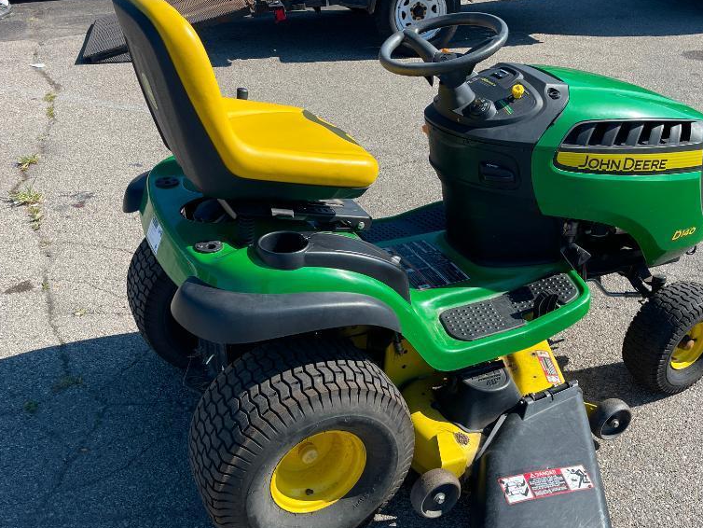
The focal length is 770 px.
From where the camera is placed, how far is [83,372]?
10.9 feet

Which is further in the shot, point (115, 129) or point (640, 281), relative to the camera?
point (115, 129)

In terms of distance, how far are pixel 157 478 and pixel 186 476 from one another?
0.11m

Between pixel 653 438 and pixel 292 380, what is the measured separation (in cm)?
156

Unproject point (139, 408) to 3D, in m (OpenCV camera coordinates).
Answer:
(-0.85, 0.58, 3.11)

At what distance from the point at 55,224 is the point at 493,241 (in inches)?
110

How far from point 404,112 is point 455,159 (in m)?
3.31

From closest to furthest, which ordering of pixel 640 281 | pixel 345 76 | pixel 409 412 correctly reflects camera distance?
1. pixel 409 412
2. pixel 640 281
3. pixel 345 76

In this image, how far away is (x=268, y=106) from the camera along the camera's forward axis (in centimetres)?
276

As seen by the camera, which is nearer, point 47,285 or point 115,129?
point 47,285

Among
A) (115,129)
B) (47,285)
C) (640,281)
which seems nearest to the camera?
(640,281)

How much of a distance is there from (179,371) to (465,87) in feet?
5.52

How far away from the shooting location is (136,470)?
111 inches

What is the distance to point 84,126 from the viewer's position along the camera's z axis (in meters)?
5.82

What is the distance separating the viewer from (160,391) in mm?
3202

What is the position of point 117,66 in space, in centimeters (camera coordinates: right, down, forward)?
(-207, -174, 700)

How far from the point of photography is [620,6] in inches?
350

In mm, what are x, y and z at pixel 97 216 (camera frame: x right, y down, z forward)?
(-1480, -272, 4591)

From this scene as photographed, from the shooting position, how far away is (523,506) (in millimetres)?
2360

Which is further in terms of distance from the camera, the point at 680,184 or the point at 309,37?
the point at 309,37

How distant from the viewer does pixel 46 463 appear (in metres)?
2.85

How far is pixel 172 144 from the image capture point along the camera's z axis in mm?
2247

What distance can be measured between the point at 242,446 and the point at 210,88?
0.97 meters
